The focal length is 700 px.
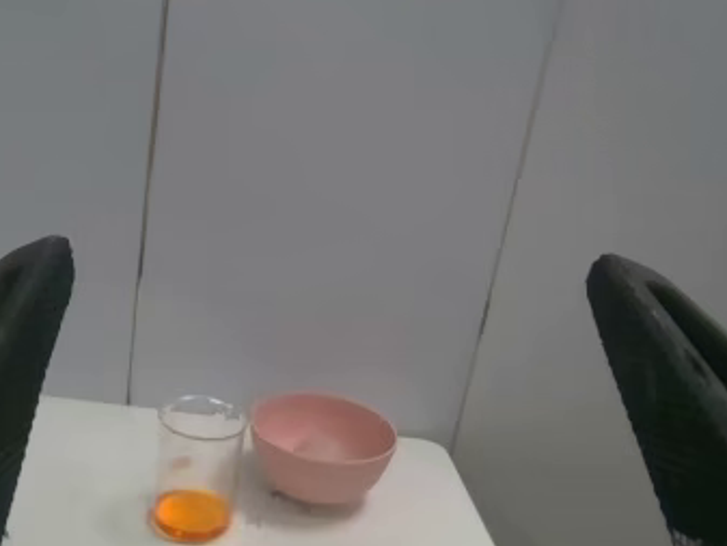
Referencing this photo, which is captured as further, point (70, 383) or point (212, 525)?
point (70, 383)

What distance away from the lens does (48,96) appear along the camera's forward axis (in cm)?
70.6

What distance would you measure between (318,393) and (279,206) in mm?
210

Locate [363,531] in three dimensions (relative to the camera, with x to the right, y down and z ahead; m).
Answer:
(-0.001, 0.245, 0.659)

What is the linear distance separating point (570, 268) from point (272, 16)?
425mm

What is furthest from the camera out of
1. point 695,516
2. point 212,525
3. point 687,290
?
point 687,290

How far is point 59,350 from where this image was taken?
77.7cm

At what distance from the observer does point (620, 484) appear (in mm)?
886

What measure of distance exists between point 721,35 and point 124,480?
748 mm

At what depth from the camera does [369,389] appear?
0.844 m

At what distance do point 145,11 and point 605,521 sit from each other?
2.624ft

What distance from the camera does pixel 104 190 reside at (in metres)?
0.739

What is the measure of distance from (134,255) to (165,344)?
11.0 cm

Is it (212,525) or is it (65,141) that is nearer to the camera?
(212,525)

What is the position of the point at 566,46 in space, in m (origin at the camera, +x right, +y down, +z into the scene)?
(0.204, -0.231, 0.756)

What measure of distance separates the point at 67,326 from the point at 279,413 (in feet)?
0.880

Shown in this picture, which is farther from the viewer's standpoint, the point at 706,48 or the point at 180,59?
the point at 706,48

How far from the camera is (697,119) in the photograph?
0.786 meters

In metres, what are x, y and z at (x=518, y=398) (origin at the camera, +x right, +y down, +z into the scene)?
(0.182, 0.150, 0.860)

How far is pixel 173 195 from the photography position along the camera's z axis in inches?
29.49

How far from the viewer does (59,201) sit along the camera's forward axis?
0.736 meters

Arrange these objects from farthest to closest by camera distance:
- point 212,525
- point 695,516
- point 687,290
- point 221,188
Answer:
point 687,290
point 221,188
point 212,525
point 695,516

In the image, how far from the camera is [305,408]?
0.757 m
